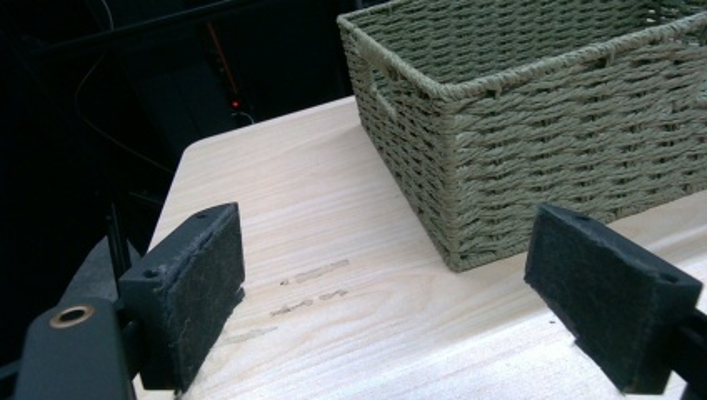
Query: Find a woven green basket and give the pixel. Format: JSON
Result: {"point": [534, 125]}
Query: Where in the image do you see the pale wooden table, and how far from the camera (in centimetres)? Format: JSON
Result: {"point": [334, 242], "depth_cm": 28.4}
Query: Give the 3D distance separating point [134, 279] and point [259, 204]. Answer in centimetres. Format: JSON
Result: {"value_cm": 29.1}
